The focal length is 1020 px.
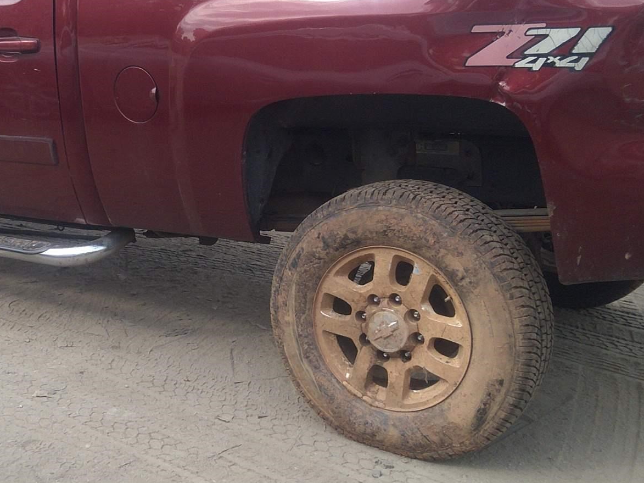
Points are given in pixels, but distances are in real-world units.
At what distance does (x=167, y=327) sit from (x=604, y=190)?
216cm

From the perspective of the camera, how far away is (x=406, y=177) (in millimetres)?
3760

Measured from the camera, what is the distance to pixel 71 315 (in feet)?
14.9

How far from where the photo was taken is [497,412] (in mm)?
3128

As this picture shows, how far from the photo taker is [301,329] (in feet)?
11.2

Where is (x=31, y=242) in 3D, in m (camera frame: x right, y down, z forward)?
(-1.20, 0.01, 4.11)

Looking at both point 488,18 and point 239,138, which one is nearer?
point 488,18

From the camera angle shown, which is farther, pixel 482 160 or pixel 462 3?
pixel 482 160

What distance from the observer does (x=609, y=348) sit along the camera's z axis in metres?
4.26

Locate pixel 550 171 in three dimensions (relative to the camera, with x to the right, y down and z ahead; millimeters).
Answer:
(631, -199, 2937)

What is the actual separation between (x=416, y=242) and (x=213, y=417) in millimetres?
1035

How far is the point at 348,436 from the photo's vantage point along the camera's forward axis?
135 inches

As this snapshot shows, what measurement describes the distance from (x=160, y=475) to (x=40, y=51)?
5.30 feet

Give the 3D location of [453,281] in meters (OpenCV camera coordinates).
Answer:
(0.38, 0.12, 3.10)

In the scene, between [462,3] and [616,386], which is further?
[616,386]

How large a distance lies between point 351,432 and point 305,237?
656 millimetres

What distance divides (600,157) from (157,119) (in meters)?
1.48

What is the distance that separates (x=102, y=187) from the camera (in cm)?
380

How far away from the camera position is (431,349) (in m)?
3.23

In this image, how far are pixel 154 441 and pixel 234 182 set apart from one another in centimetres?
92

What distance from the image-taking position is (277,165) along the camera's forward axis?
3.72 metres
